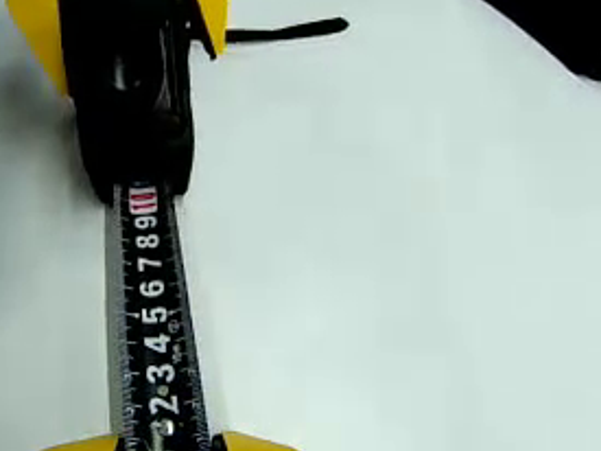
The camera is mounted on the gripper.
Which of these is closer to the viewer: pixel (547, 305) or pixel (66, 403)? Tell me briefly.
Pixel (66, 403), it seems.
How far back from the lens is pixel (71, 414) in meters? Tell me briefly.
Estimated at 0.120 meters.
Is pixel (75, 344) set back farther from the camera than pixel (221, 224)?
no
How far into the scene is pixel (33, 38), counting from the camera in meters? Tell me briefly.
The depth is 0.146 meters.
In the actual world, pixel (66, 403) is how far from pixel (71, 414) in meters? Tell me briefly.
Somewhere around 0.004 meters.
